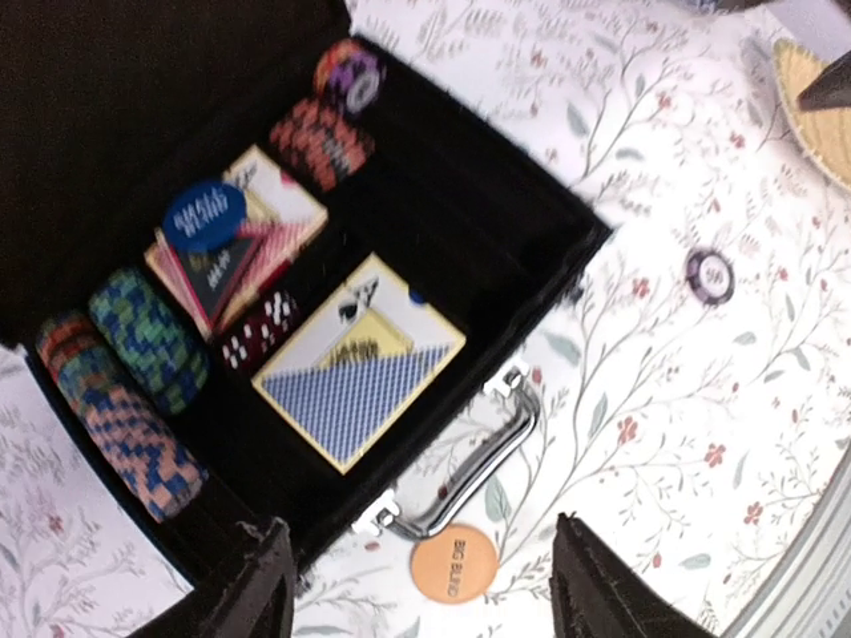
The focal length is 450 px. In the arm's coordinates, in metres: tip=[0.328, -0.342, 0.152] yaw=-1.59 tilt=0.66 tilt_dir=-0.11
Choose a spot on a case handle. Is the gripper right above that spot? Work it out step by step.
Case handle: pixel (386, 512)
Where the gripper would land: (406, 474)
Offset right in the picture ≈ -0.010 m
Offset up in the picture ≈ -0.020 m
Picture right, in the arm's axes = (cos(yaw), sin(yaw)) = (cos(-1.59), sin(-1.59)) = (-0.019, -1.000)
Picture up, in the arm's axes = (-sin(yaw), cos(yaw)) = (1.000, -0.019)
Move = offset right × picture right + offset up × picture up = -0.010 × (-0.019, -1.000) + (-0.020) × (1.000, -0.019) = (-0.020, 0.010) m
New position = tip + move = (0.328, -0.342) + (-0.020, 0.010) = (0.308, -0.332) m
Length of the move = √((-0.020)² + 0.010²) = 0.022 m
Lined up (within 0.02 m)? 0.022 ≥ 0.02, so no
